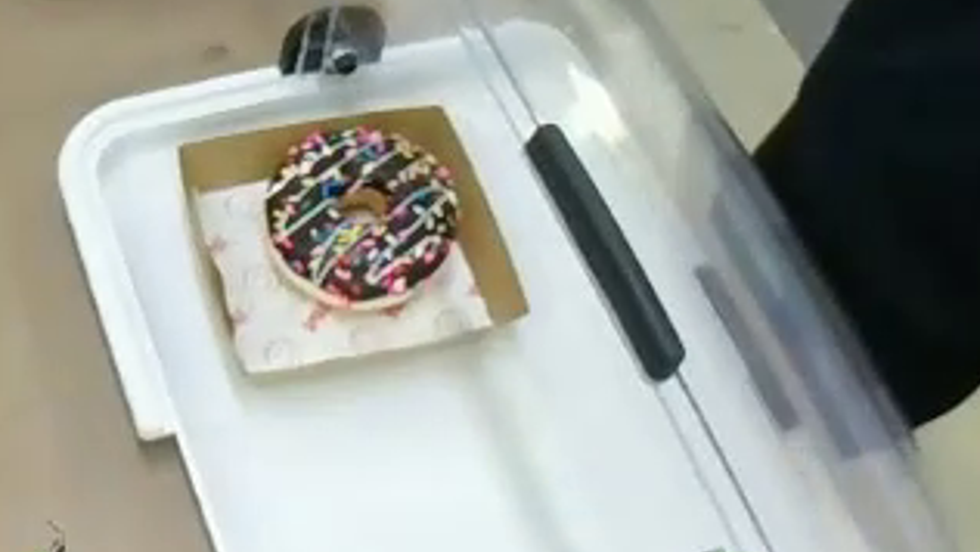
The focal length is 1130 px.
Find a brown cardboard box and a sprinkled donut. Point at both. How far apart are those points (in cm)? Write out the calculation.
Brown cardboard box: at (221, 162), depth ≈ 55.2 cm
Sprinkled donut: at (361, 203), depth ≈ 53.4 cm
Offset across the image ≈ 7.2 cm
Depth offset = 55.2 − 53.4 = 1.8 cm
Straight-line distance = √(offset across the image² + depth offset²) = √(7.2² + 1.8²) = 7.4 cm
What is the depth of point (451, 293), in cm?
53.4
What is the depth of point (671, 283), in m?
0.356
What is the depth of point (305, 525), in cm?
48.4
